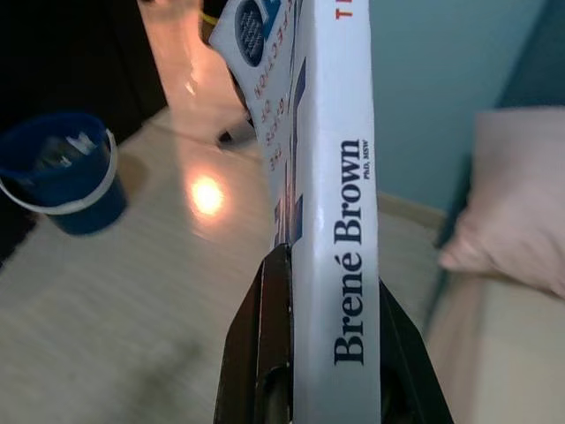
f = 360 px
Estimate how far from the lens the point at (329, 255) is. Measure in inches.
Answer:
about 2.5 inches
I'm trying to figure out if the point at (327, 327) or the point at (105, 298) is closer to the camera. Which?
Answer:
the point at (327, 327)
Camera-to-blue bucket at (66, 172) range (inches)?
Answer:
about 36.4 inches
